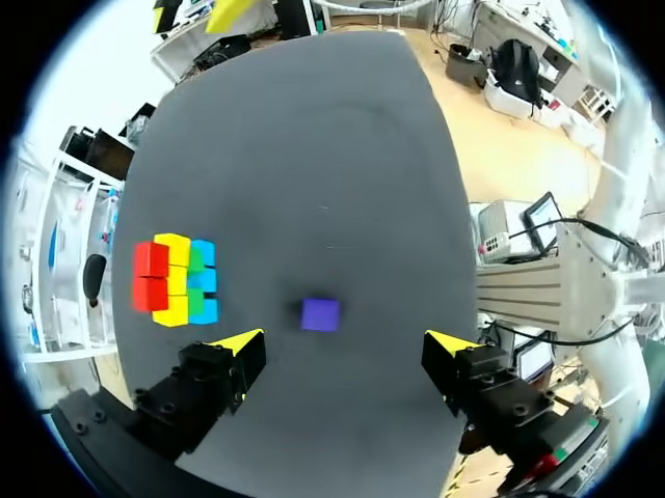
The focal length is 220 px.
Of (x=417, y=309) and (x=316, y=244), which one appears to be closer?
(x=417, y=309)

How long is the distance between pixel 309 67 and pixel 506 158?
130.3 centimetres

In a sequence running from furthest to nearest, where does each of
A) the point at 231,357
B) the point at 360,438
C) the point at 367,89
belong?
the point at 367,89 → the point at 360,438 → the point at 231,357

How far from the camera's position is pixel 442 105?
106.3cm

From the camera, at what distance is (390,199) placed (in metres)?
0.240

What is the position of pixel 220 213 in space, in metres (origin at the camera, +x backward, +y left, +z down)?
(-0.260, 0.164, -0.054)

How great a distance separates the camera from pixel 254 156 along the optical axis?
0.879 ft

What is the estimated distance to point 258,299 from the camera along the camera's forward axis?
0.238m

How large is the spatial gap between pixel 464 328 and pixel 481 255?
19.72 inches

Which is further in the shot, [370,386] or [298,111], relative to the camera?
[298,111]

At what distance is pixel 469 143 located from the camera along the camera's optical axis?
1008mm

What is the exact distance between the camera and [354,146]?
0.255 m

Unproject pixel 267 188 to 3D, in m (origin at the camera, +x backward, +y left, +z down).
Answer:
(-0.257, 0.095, -0.082)

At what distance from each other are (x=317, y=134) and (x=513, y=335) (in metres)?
0.831

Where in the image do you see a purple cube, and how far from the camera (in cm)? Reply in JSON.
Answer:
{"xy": [320, 314], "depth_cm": 19.9}

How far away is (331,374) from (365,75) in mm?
442

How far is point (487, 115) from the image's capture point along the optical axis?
1031 millimetres

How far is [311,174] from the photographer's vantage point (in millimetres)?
254
